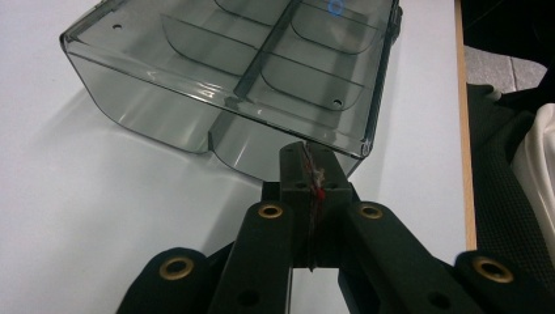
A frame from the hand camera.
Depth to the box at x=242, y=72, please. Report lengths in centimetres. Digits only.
17.6
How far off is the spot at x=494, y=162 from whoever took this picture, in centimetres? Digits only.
22.6
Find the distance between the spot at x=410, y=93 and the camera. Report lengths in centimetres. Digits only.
19.4
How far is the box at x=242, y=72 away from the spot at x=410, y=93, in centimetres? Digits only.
11.4
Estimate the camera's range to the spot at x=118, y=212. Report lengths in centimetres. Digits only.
12.3
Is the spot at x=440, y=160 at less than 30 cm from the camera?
yes
